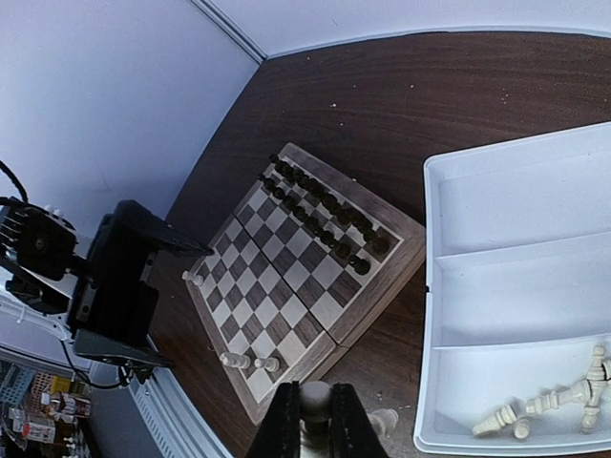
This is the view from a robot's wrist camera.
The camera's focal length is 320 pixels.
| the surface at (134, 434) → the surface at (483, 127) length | 76 cm |
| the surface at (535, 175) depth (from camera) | 27 cm |
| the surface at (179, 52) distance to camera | 68 cm |
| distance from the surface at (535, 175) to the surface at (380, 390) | 26 cm |
